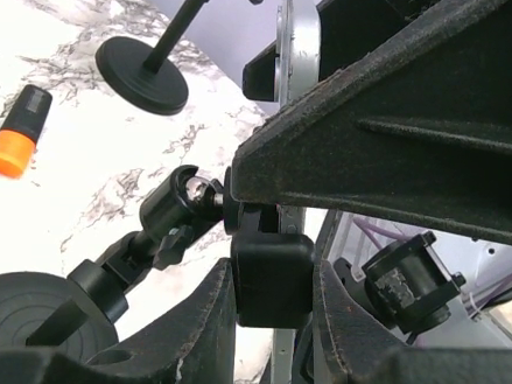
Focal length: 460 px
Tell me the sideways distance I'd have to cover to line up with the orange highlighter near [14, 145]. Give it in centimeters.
Close to 21.1 cm to the left.
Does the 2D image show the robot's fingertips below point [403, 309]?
No.
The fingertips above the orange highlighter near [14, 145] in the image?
No.
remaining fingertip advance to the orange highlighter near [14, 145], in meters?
About 0.184 m, forward only.
